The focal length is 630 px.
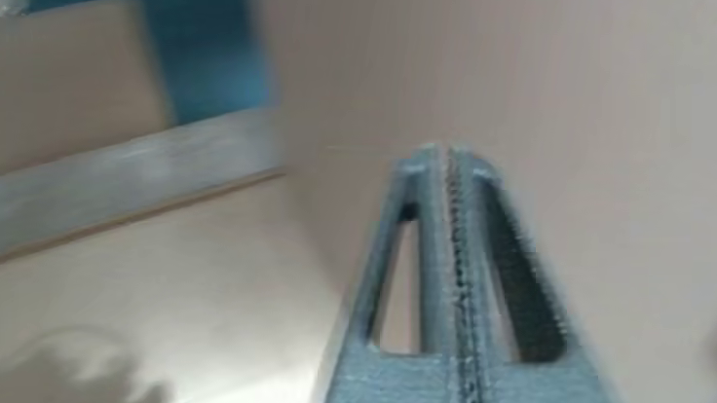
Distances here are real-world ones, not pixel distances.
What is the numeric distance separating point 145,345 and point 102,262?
21.9 centimetres

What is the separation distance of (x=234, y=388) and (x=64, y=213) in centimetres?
55.3

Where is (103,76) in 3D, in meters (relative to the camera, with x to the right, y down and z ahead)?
(-0.657, -0.323, 1.638)

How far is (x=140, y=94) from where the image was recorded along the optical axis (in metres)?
1.583

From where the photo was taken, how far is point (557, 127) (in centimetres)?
36.3

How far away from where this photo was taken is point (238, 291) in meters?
1.199

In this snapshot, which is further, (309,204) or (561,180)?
(309,204)

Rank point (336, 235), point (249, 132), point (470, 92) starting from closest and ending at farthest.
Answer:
point (470, 92), point (336, 235), point (249, 132)

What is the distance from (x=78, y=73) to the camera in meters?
1.649

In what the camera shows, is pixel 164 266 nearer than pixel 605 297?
No

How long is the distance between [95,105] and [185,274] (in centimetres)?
59.1

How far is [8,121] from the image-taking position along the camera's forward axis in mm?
1531

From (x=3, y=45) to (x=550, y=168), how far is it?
179.9 cm

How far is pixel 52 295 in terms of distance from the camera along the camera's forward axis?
1.201 meters

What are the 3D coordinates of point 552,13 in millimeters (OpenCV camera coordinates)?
(104, -101, 331)

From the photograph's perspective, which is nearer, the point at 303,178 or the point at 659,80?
the point at 659,80

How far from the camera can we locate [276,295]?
1.189 meters

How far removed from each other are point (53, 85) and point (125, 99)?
0.210 meters

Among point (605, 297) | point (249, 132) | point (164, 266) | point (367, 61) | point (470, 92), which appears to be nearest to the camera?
point (605, 297)

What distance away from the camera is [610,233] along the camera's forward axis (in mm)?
352

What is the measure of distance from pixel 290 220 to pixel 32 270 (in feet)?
1.662

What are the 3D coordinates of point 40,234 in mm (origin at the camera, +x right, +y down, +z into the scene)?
(-639, 66, 1280)

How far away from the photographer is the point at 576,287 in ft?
1.327
